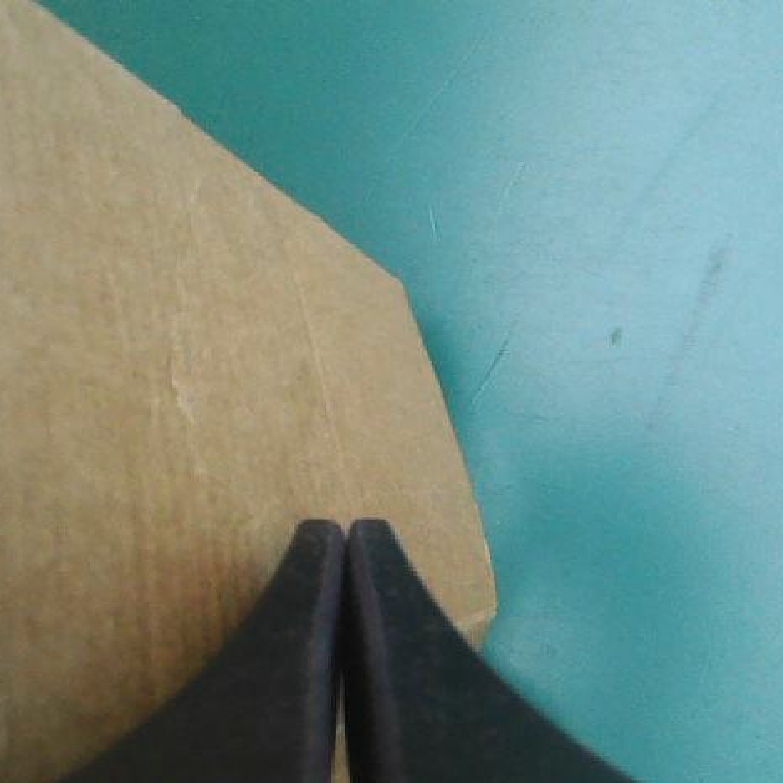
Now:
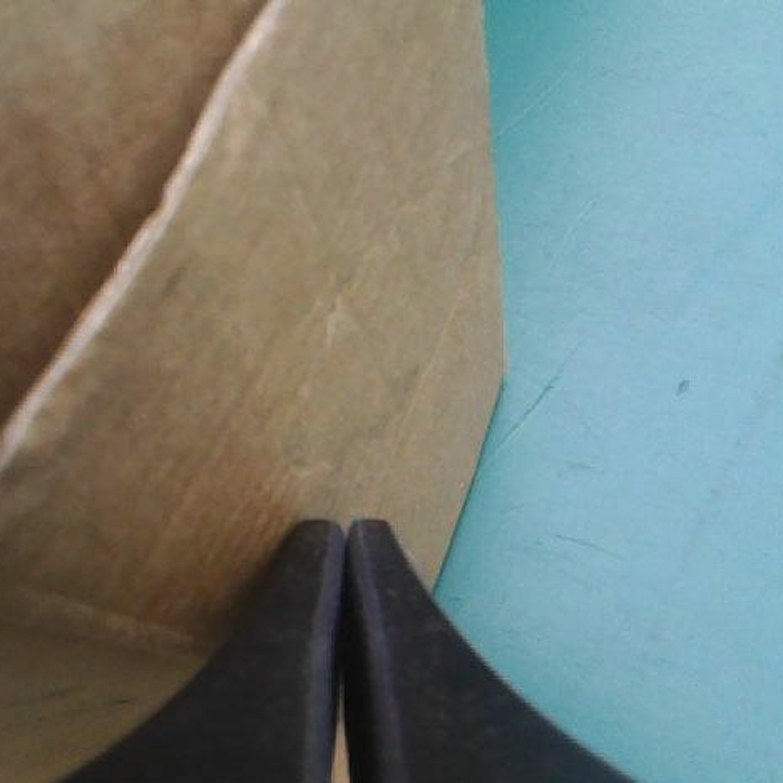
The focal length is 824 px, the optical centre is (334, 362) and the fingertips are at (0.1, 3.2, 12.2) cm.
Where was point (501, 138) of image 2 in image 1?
[435, 103]
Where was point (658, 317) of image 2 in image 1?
[590, 271]
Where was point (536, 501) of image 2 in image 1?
[502, 451]
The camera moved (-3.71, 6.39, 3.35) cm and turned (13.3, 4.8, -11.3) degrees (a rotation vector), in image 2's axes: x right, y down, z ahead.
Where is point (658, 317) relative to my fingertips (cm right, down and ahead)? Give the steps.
Same point in image 1: (590, 271)
Lens distortion: small
Corrected for the turn = (590, 271) rotated by (-13.3, -4.8, 11.3) degrees = (512, 507)
Disparity in y = 507 - 317 = 190 px
Pixels from centre = 507 - 362 = 145 px
Depth = (focal length * move down - pixels from centre * move ahead) / disparity = (824 * 6.39 - 145 * 3.35) / 190 = (5265.36 - 485.75) / 190 = 4779.61 / 190 = 25.2 cm
Right of the camera = (x - centre x) * depth / focal length = (658 - 334) * 25.2 / 824 = 9.9 cm
Down from the camera = (y - centre y) * depth / focal length = (317 - 362) * 25.2 / 824 = -1.4 cm
Offset = (right, down, depth) - fingertips = (9.9, -1.4, 25.2) - (0.1, 3.2, 12.2) = (9.8, -4.6, 13.0) cm
Is that point where the fingertips would close? no
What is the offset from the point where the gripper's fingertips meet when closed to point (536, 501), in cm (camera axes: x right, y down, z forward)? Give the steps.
Same point in image 1: (502, 451)
Lens distortion: small
Corrected for the turn = (502, 451) rotated by (-13.3, -4.8, 11.3) degrees = (398, 676)
Disparity in y = 676 - 501 = 175 px
Pixels from centre = 676 - 362 = 314 px
Depth = (focal length * move down - pixels from centre * move ahead) / disparity = (824 * 6.39 - 314 * 3.35) / 175 = (5265.36 - 1051.9) / 175 = 4213.46 / 175 = 24.1 cm
Right of the camera = (x - centre x) * depth / focal length = (536 - 334) * 24.1 / 824 = 5.9 cm
Down from the camera = (y - centre y) * depth / focal length = (501 - 362) * 24.1 / 824 = 4.1 cm
Offset = (right, down, depth) - fingertips = (5.9, 4.1, 24.1) - (0.1, 3.2, 12.2) = (5.8, 0.9, 11.9) cm
Is that point where the fingertips would close? no
